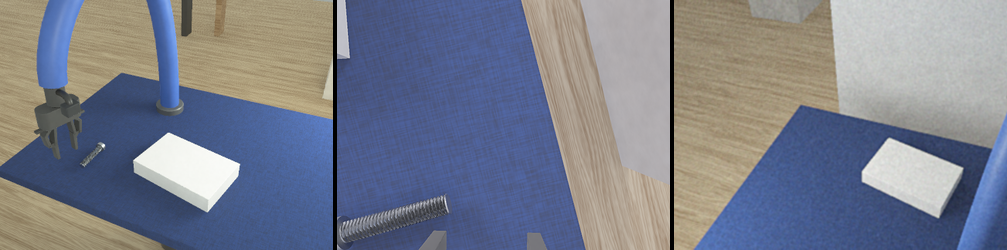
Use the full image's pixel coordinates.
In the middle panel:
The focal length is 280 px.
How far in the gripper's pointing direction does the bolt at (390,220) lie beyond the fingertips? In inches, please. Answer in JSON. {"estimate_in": 2}
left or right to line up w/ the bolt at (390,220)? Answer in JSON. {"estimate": "left"}
